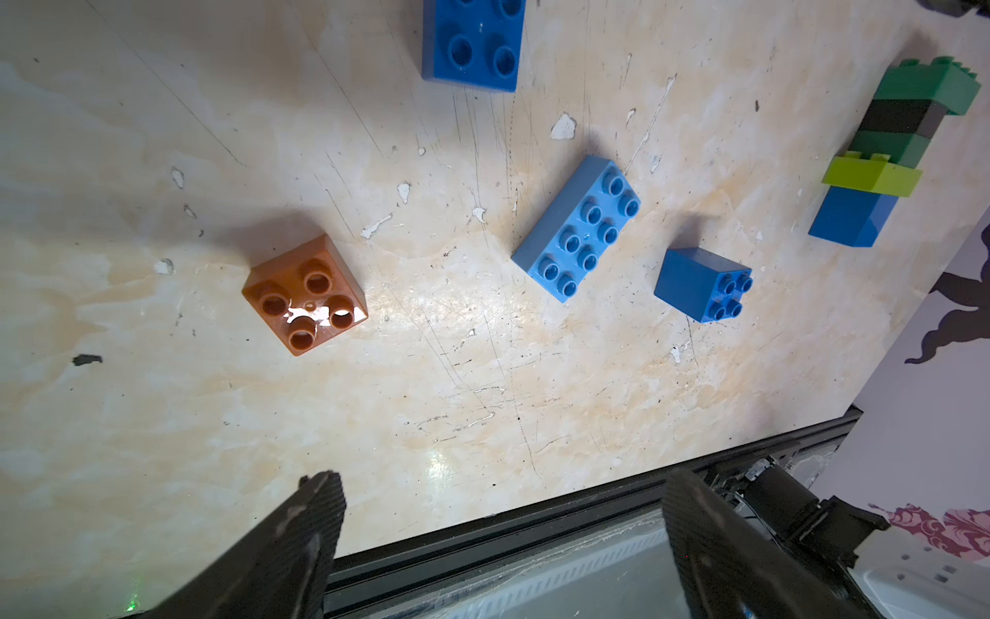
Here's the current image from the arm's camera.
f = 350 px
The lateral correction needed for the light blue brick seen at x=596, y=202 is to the right.
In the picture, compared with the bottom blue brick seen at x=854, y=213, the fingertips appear lower.
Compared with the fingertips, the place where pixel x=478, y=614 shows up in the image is lower.
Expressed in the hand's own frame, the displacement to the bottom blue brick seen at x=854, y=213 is 27.3 centimeters to the right, 2.2 centimeters up and 20.1 centimeters forward.
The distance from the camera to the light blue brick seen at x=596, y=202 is 16.6 centimeters.
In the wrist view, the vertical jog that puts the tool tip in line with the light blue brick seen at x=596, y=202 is 5.1 centimeters up.
